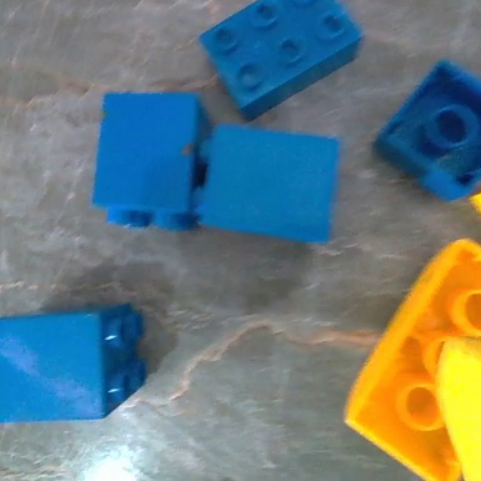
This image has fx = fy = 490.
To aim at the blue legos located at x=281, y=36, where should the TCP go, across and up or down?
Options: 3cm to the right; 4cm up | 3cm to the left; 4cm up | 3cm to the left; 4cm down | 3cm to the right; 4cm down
3cm to the right; 4cm up
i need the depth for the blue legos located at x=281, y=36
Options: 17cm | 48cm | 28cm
17cm
